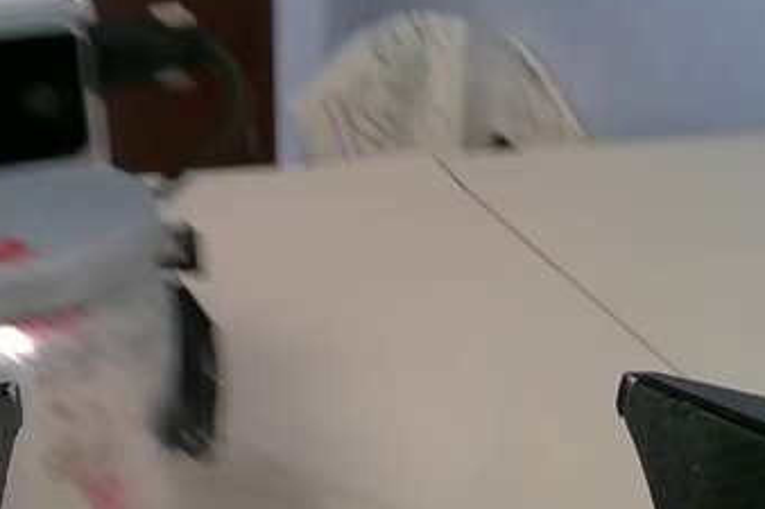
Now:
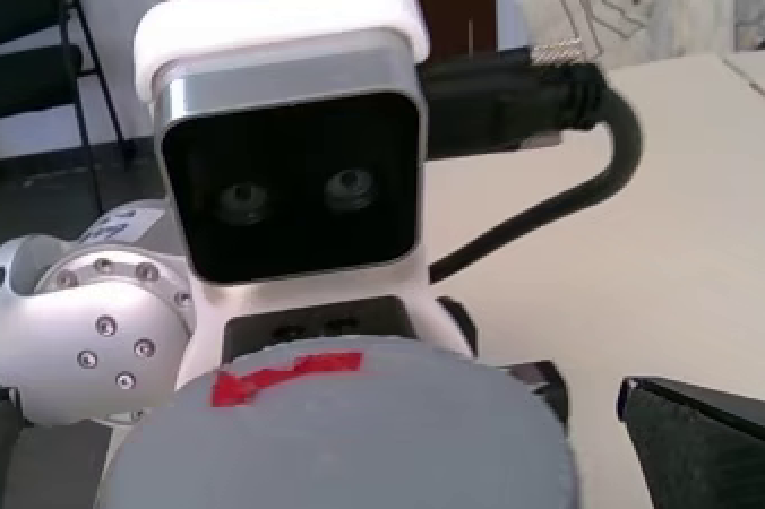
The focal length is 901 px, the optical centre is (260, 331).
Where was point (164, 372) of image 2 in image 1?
out of view
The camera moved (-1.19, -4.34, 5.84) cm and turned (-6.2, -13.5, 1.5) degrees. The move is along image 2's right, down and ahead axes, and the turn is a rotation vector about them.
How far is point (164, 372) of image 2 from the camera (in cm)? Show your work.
Match in image 1: out of view, so can't triangulate
Depth by eye ≈ 24.8 cm
